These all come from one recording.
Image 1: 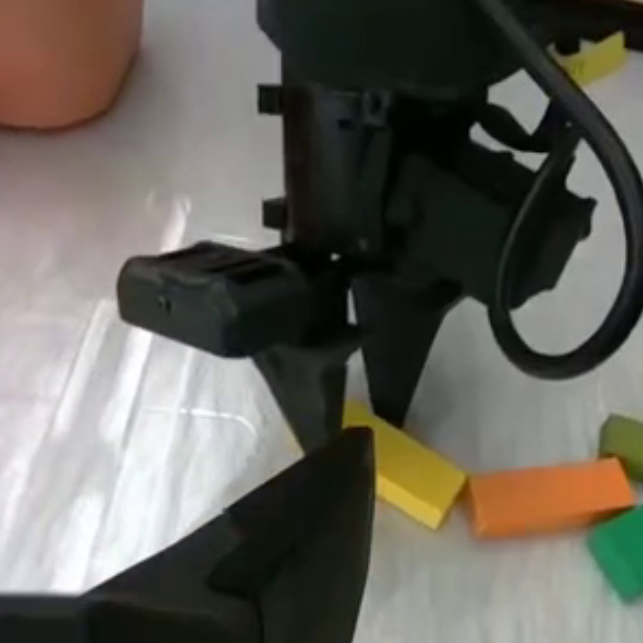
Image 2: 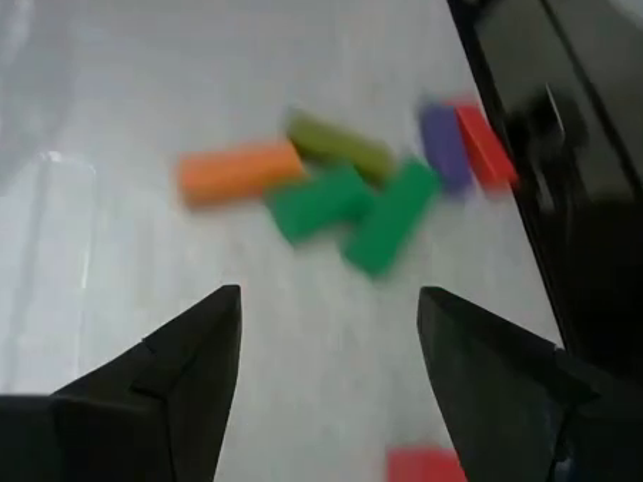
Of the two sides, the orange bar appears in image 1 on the right.
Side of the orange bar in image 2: left.
